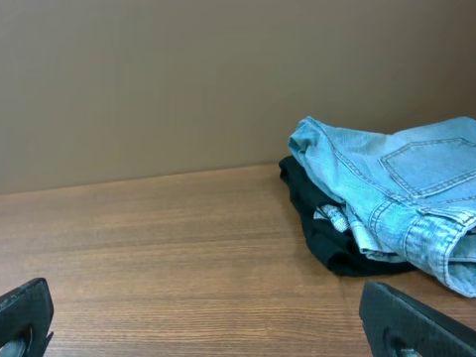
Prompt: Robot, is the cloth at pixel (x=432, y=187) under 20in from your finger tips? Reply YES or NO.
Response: YES

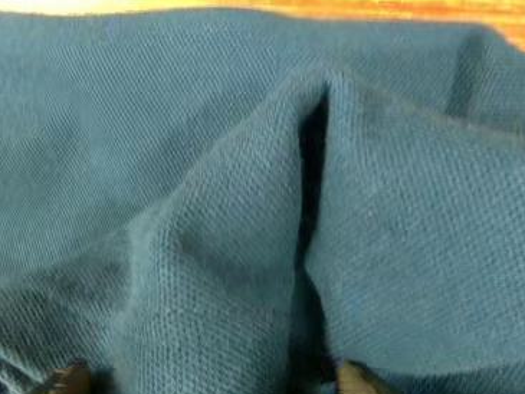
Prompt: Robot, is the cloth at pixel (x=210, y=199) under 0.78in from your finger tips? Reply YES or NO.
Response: NO

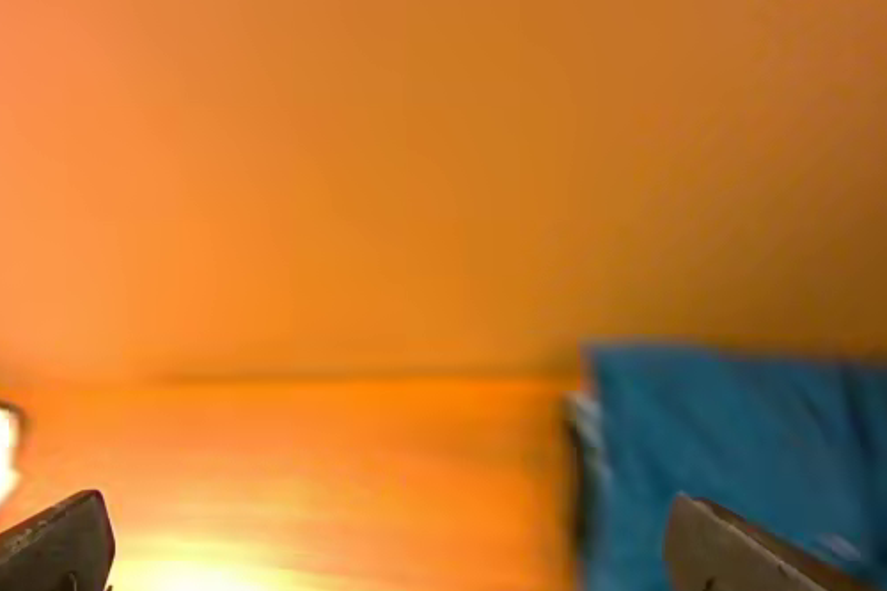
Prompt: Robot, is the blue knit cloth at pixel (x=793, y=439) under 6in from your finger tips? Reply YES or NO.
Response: NO

